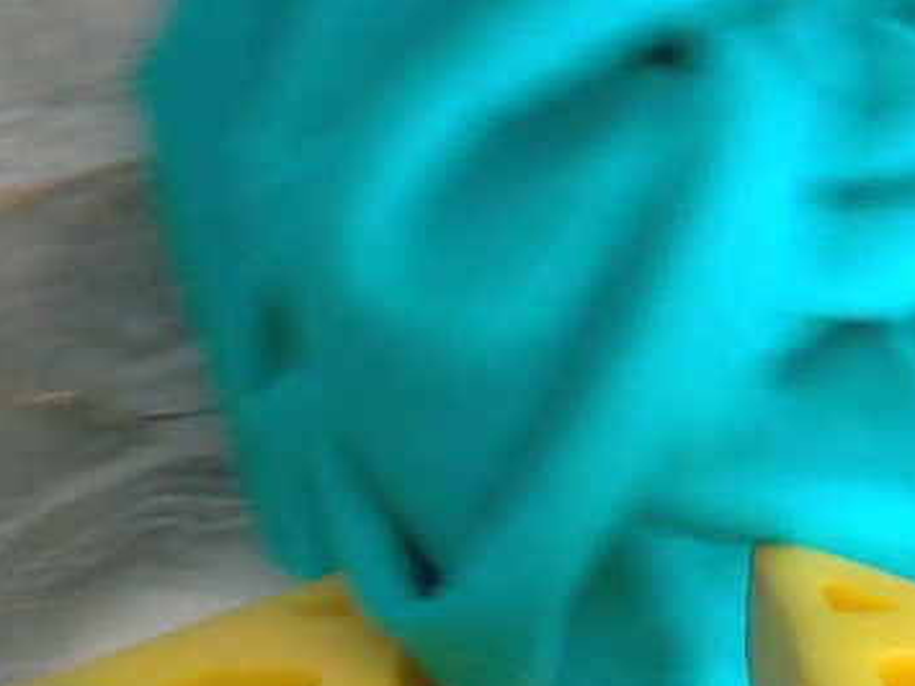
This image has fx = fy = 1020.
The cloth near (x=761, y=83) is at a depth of 112 mm.
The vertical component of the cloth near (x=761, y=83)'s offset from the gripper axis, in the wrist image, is 37 mm up.
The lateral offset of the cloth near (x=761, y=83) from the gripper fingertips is 18 mm to the right.
